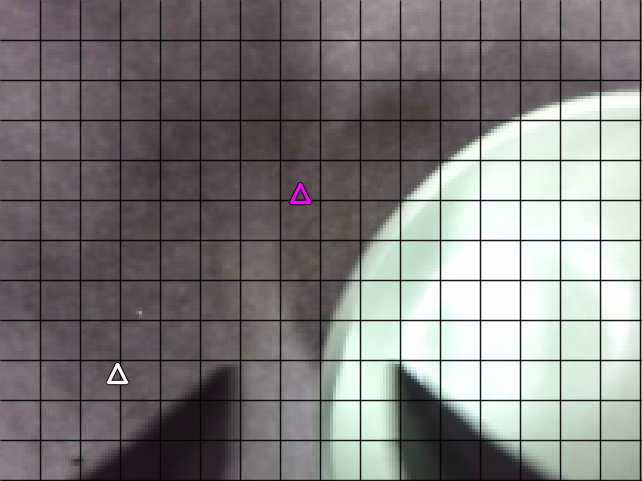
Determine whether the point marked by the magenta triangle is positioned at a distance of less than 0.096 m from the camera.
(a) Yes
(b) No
b
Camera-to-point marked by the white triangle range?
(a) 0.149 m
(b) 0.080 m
a
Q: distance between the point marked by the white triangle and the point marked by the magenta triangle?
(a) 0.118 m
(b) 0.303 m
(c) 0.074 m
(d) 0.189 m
c
